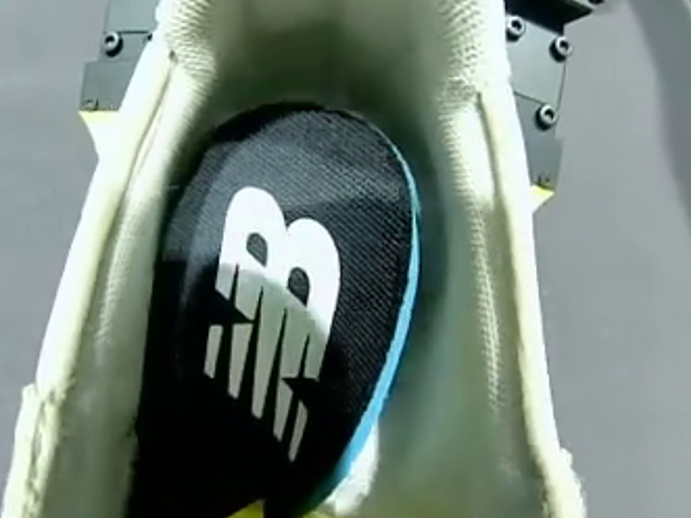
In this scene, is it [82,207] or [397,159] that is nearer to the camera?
[397,159]

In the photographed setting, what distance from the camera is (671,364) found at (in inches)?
6.58

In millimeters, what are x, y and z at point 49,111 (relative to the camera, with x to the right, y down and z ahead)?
(-120, -69, 149)

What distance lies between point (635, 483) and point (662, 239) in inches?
4.64

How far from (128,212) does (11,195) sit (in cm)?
12.5

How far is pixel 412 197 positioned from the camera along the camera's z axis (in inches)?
3.52

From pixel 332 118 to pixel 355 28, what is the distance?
0.024 m

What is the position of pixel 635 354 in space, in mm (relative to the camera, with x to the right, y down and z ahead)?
(131, 35, 164)

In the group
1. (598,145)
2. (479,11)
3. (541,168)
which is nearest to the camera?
(479,11)

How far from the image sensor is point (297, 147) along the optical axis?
0.092 meters

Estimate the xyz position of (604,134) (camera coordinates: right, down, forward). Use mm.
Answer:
(130, -68, 190)

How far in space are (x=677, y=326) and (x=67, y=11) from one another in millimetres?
335

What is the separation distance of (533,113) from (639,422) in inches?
5.78

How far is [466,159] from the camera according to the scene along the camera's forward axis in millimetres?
70

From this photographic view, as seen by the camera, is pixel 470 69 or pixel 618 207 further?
pixel 618 207

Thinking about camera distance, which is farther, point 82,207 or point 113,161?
point 82,207

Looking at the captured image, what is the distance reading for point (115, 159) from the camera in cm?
5.9

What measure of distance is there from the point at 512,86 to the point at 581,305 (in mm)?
104

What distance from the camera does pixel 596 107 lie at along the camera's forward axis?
19.4cm

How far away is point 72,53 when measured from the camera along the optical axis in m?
0.158

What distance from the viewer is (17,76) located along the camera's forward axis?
0.151 metres

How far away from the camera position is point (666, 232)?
184 mm

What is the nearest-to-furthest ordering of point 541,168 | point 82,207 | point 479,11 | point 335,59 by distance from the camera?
point 479,11, point 335,59, point 541,168, point 82,207
